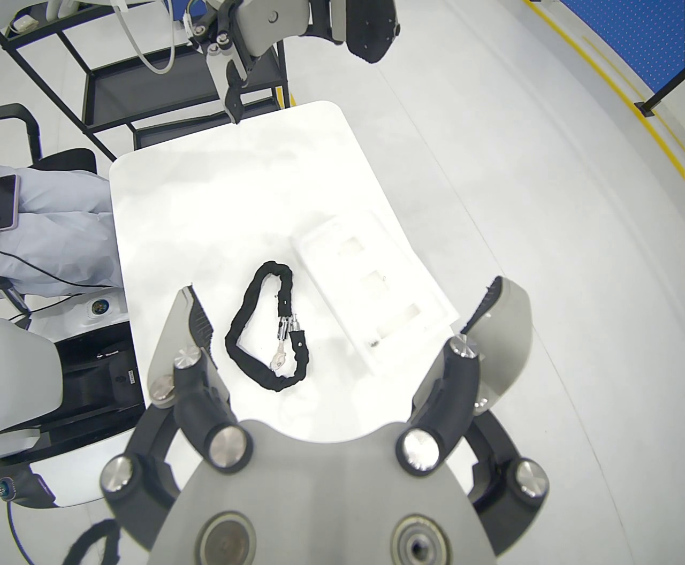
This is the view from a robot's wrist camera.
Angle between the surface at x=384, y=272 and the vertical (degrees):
87
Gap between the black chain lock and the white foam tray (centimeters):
2.9
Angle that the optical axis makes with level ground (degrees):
75
